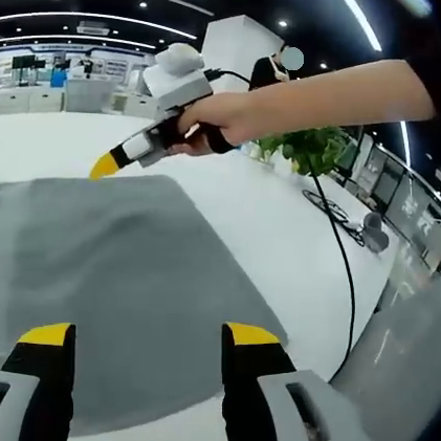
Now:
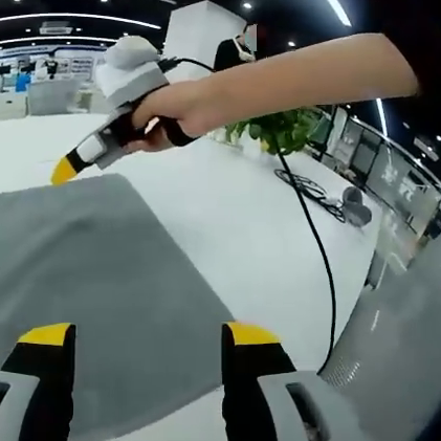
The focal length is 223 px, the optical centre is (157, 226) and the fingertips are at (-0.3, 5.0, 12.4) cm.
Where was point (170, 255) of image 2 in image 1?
[217, 256]
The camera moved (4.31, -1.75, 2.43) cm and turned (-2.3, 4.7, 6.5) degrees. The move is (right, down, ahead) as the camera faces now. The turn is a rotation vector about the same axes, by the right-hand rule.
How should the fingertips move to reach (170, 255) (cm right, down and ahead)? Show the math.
Match in image 1: (217, 256)
Lens distortion: too large to triangulate
Depth by eye ≈ 27.1 cm
Right of the camera = (x - centre x) * depth / focal length = (170 - 157) * 27.1 / 223 = 1.6 cm
Down from the camera = (y - centre y) * depth / focal length = (255 - 226) * 27.1 / 223 = 3.5 cm
From the fingertips = (right, down, depth) - fingertips = (1.6, 3.5, 27.1) - (-0.3, 5.0, 12.4) = (1.9, -1.5, 14.7) cm
Is that point where the fingertips would close? no
